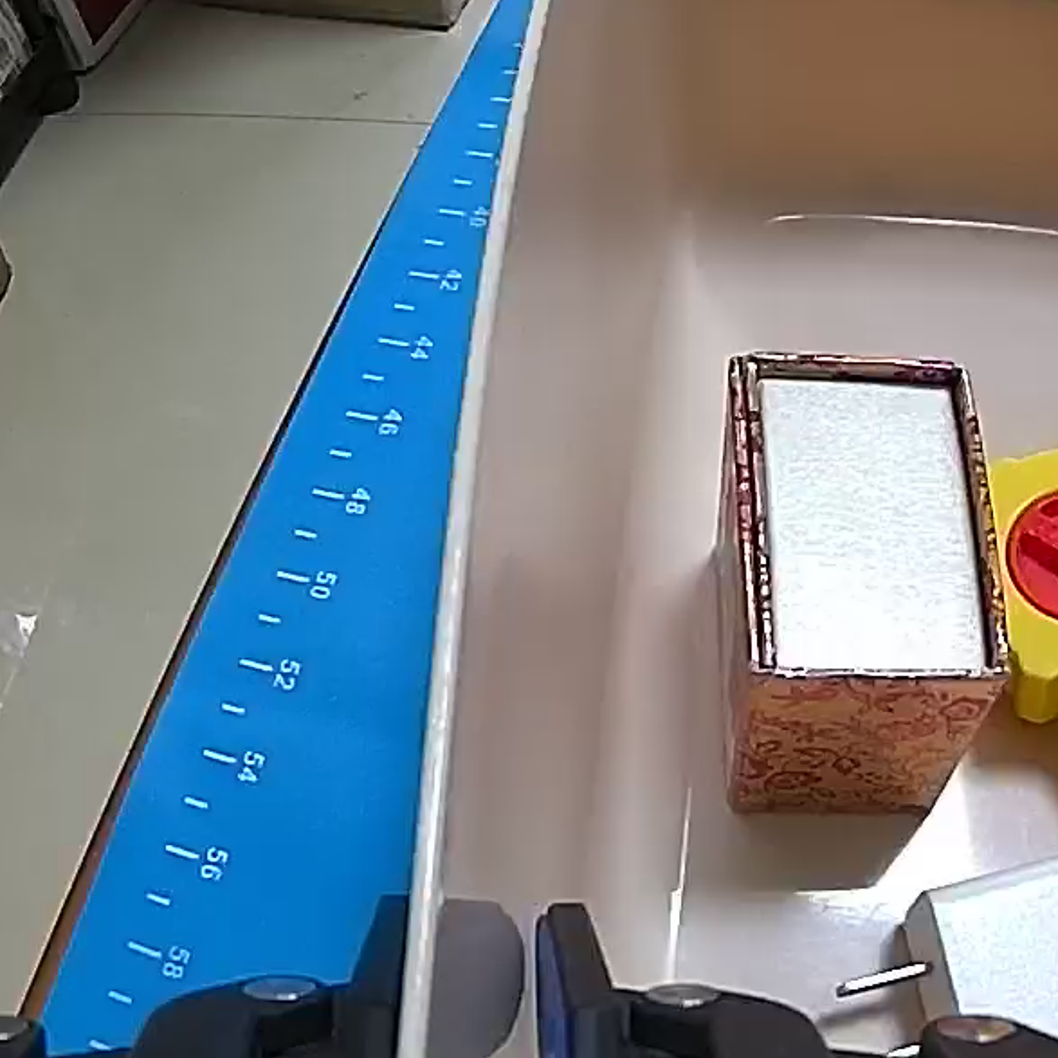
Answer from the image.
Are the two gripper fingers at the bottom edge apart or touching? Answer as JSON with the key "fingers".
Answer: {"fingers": "apart"}
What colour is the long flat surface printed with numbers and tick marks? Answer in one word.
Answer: Blue
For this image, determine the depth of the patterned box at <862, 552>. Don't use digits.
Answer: Nineteen centimetres
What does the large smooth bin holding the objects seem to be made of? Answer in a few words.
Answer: Hard plastic
